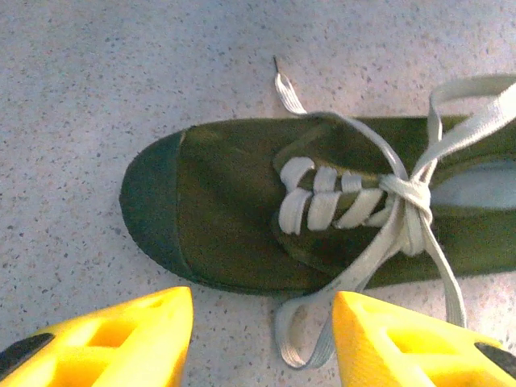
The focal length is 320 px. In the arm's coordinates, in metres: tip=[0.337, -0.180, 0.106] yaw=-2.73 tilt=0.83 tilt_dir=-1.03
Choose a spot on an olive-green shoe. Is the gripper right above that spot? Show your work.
Olive-green shoe: pixel (260, 205)
Spot straight below the gripper: (286, 308)
Gap right in the picture: about -0.008 m
Gap up in the picture: about 0.048 m
Picture right, in the arm's axes = (cos(yaw), sin(yaw)) = (cos(-2.73), sin(-2.73)) = (-0.916, -0.400)
Picture up, in the arm's axes = (-sin(yaw), cos(yaw)) = (0.400, -0.916)
Move = gap right * picture right + gap up * picture up = -0.008 * (-0.916, -0.400) + 0.048 * (0.400, -0.916) = (0.027, -0.041) m
New position = tip + move = (0.337, -0.180) + (0.027, -0.041) = (0.364, -0.221) m
Length of the move = sqrt(0.027^2 + (-0.041)^2) = 0.049 m
Lined up (within 0.02 m)? 0.049 >= 0.02, so no
